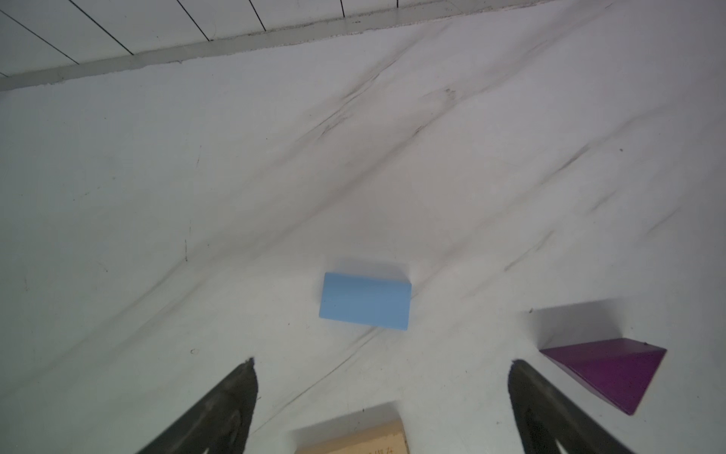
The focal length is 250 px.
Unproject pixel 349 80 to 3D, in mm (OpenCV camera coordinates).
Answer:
(-17, -111, 208)

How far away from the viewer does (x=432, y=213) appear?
7.38 inches

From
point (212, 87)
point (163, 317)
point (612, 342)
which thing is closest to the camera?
point (612, 342)

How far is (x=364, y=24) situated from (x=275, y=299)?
223 mm

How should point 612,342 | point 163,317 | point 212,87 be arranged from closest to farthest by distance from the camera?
point 612,342
point 163,317
point 212,87

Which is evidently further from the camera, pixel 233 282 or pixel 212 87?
pixel 212 87

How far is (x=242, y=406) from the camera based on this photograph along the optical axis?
0.09m

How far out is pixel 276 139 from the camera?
204 mm

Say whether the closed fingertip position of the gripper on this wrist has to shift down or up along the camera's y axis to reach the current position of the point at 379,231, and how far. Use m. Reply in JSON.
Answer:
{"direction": "up", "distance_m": 0.047}

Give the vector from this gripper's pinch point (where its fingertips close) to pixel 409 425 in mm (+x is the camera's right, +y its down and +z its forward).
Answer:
(26, 72, 72)

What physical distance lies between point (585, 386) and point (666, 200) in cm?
13.5

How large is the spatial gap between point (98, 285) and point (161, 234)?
5.8cm

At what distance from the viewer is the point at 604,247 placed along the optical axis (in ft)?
0.58

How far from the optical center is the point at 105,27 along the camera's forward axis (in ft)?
0.68

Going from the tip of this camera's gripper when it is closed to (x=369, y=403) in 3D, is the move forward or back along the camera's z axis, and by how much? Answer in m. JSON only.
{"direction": "forward", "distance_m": 0.075}

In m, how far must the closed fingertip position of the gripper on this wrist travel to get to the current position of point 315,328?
0.10

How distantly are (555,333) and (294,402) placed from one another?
7.12 inches

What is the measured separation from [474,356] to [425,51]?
220mm

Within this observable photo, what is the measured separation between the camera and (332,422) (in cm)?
17.0

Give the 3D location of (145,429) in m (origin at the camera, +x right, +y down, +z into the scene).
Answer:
(-0.156, 0.132, 0.176)

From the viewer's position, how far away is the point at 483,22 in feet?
0.68

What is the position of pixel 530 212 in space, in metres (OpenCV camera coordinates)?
(0.115, -0.009, 0.183)

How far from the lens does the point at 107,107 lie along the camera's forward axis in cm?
21.8

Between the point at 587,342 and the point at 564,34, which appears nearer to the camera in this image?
the point at 587,342

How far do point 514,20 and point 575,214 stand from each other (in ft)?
0.50

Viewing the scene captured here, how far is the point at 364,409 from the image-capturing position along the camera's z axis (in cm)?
17.0
